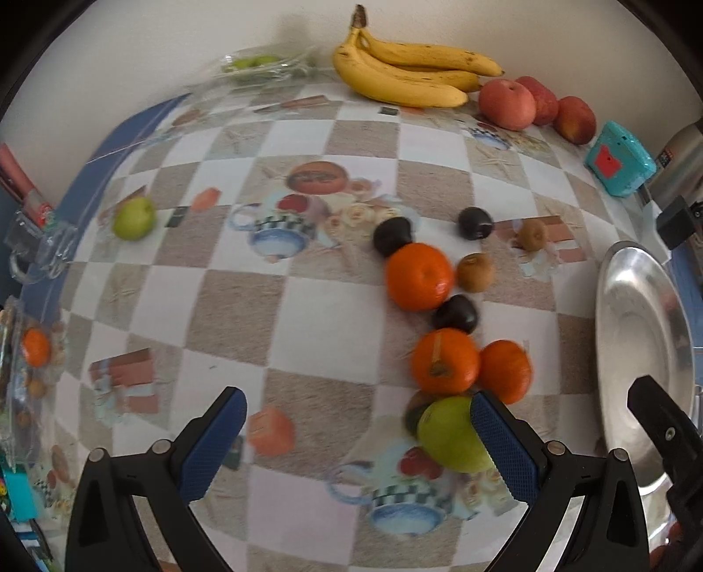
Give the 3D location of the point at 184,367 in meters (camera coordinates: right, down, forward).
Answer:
(-0.117, 0.039, 0.155)

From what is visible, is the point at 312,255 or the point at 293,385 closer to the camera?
the point at 293,385

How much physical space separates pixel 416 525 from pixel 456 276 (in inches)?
6.25

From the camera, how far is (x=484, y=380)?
0.13m

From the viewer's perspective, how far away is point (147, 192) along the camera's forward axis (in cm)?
21.4

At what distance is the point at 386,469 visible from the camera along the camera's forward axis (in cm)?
13.3

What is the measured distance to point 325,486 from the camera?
130mm

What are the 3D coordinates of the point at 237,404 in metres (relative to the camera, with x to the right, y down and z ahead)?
(-0.047, 0.038, 0.095)

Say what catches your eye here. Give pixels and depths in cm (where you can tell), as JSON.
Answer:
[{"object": "glass mug", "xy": [40, 247]}, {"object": "small green fruit", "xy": [134, 218], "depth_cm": 17.0}, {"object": "large green fruit", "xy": [453, 436], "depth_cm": 11.0}]

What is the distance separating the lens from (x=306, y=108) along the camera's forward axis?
24.5 cm

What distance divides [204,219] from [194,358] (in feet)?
0.39

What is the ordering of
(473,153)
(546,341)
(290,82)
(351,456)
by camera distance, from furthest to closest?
(290,82) > (473,153) > (546,341) > (351,456)

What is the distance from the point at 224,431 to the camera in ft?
0.27

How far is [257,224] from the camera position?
0.19 meters

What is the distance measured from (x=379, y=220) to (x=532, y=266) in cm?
12.4

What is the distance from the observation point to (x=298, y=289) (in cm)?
17.3

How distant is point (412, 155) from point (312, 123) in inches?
4.46
